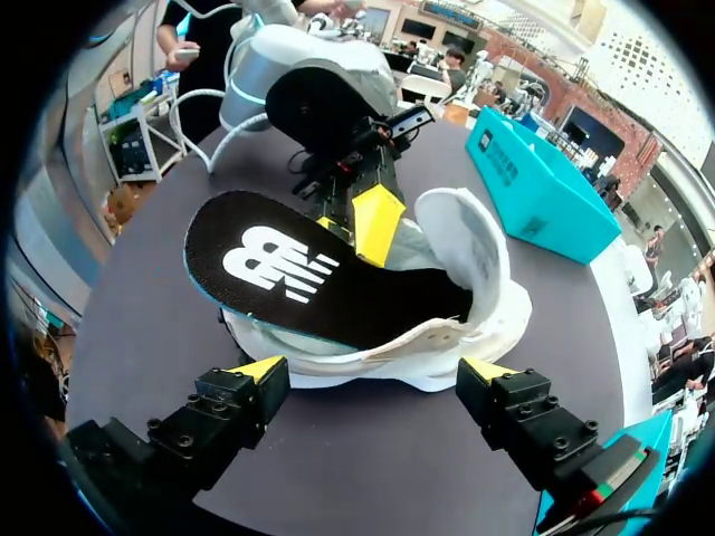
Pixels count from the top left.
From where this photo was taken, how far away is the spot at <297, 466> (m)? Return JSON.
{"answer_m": 0.140}
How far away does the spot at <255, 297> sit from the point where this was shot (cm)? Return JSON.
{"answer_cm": 8.5}
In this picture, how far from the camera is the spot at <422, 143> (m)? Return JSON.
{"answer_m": 0.496}
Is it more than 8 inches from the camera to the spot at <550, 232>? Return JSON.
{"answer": true}
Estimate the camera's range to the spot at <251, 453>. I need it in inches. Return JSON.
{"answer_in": 5.3}
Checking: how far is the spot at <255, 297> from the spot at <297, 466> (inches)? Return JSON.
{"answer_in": 6.4}
